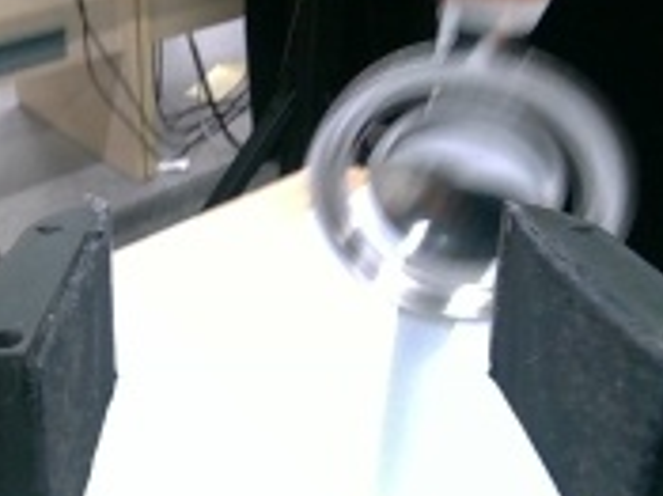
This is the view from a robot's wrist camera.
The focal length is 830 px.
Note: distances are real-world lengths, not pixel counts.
> Determine the distance from point <649, 111> to point <111, 5>. No need to be exact.
about 97 cm
> Point <274, 202> closer than 100 cm to the lens? True or false?
true
> For my depth test, please say which of point <17, 96> and point <111, 5> is the farther object.
point <17, 96>
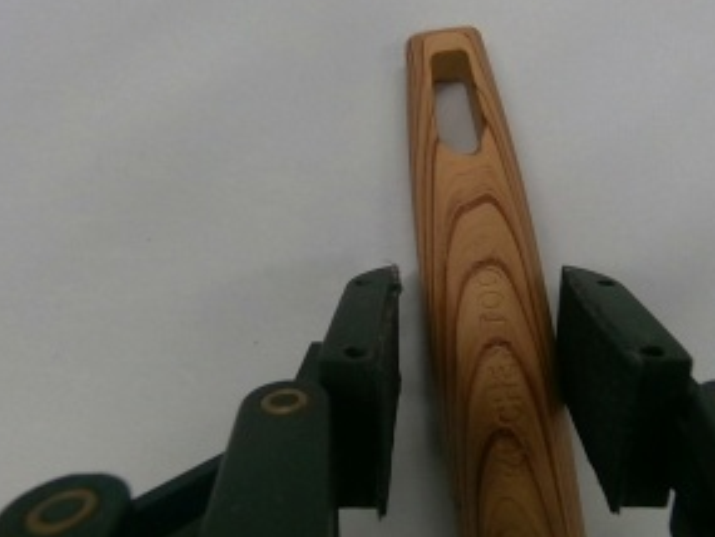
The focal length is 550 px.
> Determine the distance from point <344, 179> to point <184, 400>. No need to be exact.
about 6 cm
> Point <23, 63> closer than 20 cm to the lens? True or false?
true
